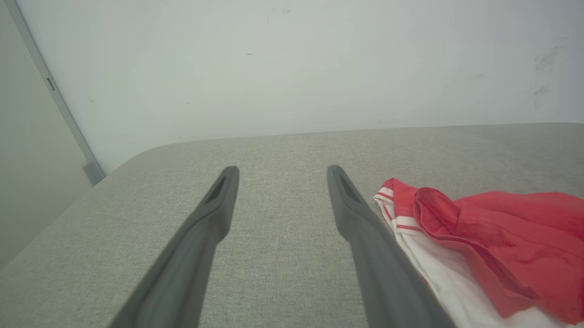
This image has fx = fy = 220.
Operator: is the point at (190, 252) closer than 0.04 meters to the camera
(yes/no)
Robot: no
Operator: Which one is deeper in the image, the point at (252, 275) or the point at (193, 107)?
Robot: point at (193, 107)
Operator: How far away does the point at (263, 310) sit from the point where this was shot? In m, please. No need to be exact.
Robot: 0.19
